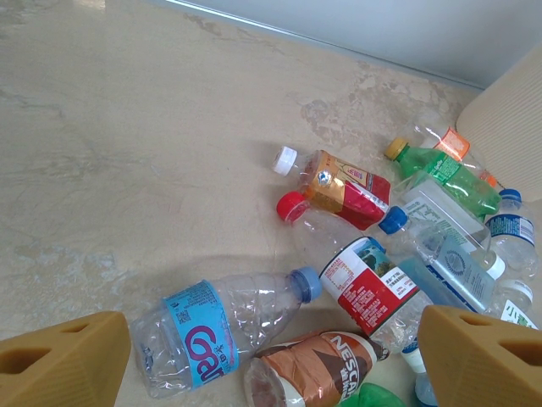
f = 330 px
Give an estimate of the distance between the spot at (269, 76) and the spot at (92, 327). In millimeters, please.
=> Roughly 434 mm in a straight line.
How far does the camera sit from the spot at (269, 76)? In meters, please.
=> The depth is 0.460 m.
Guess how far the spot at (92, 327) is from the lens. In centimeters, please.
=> Approximately 7.9 cm.
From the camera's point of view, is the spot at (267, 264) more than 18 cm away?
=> yes
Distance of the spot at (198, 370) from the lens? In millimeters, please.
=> Looks like 228 mm.
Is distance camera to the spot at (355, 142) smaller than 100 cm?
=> yes
